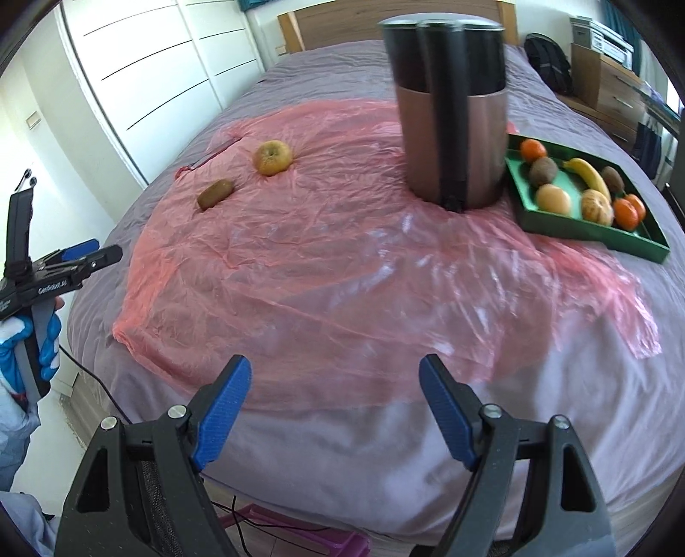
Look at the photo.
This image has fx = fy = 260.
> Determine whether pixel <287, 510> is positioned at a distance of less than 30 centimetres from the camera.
yep
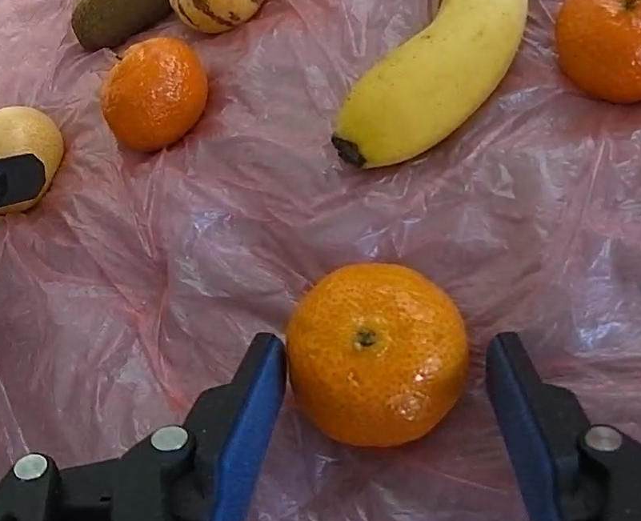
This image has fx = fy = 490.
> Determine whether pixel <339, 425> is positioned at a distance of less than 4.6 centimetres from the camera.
nope
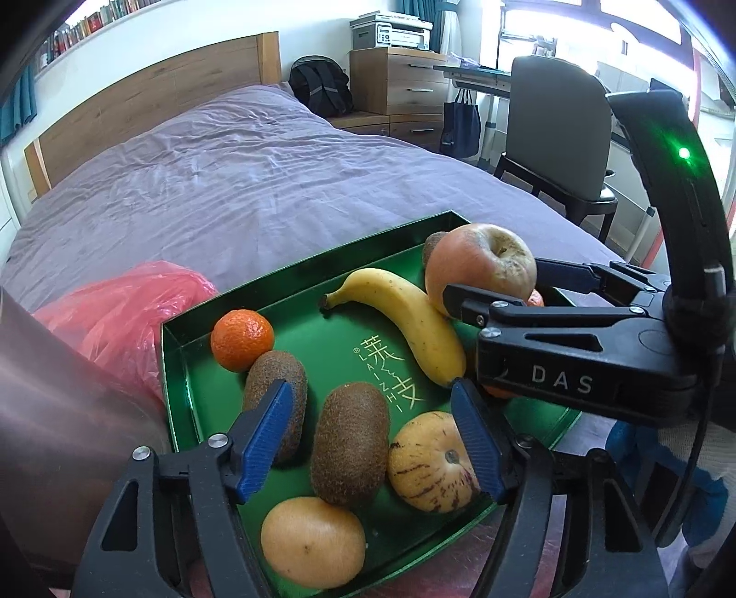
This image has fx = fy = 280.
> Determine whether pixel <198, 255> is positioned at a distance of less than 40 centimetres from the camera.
yep
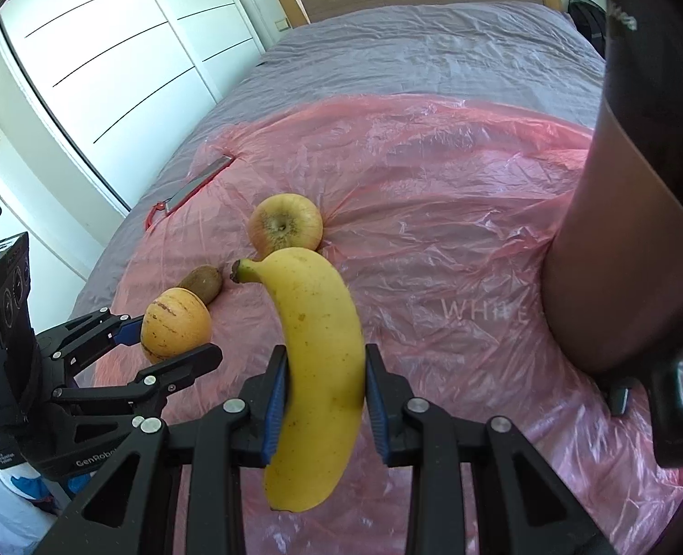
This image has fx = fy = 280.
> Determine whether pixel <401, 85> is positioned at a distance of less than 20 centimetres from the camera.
nope
